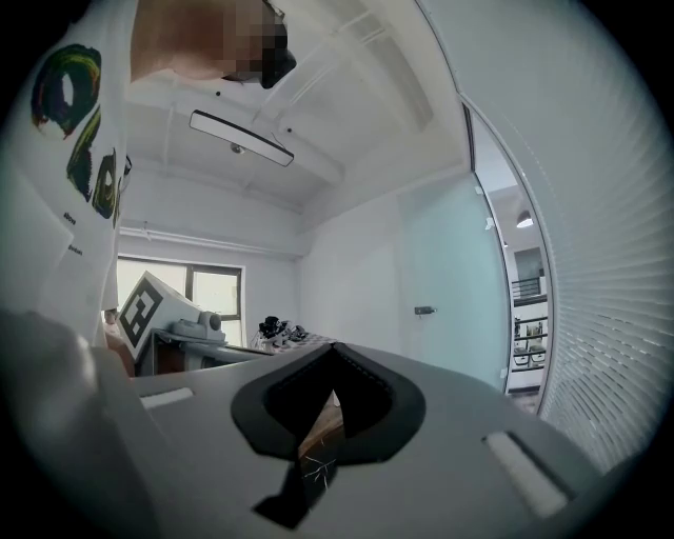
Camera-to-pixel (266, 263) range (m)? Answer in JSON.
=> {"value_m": 2.86}
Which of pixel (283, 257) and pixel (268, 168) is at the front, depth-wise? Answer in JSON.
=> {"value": "pixel (268, 168)"}
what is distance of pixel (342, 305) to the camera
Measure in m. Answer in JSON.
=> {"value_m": 2.27}
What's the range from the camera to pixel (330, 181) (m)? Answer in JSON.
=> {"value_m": 2.54}
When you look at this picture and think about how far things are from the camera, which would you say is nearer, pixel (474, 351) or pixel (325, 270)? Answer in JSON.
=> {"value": "pixel (474, 351)"}
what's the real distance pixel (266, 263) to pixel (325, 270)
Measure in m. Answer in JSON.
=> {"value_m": 1.18}
